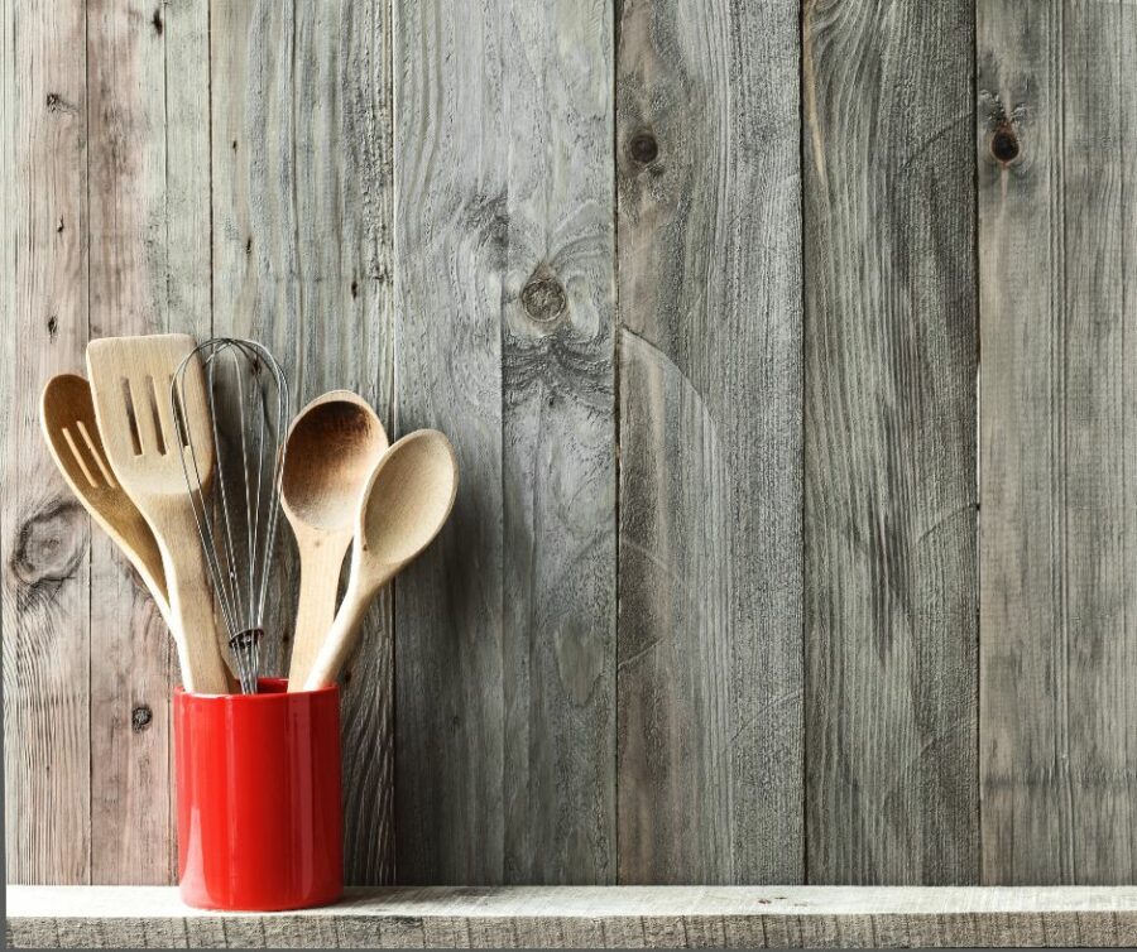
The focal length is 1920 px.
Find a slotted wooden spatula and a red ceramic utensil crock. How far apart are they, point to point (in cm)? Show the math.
Slotted wooden spatula: pixel (163, 477), depth ≈ 122.2 cm
Red ceramic utensil crock: pixel (260, 797), depth ≈ 115.8 cm
Offset across the image ≈ 20.5 cm
Depth offset = 122.2 - 115.8 = 6.4 cm
Straight-line distance = sqrt(offset across the image^2 + depth offset^2) = sqrt(20.5^2 + 6.4^2) = 21.5 cm
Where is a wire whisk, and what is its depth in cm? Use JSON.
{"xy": [236, 484], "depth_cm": 125.8}
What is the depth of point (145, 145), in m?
1.264
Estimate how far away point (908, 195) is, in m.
1.242
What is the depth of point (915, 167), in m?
1.243
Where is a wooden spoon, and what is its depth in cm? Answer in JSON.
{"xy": [326, 506], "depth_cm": 123.7}
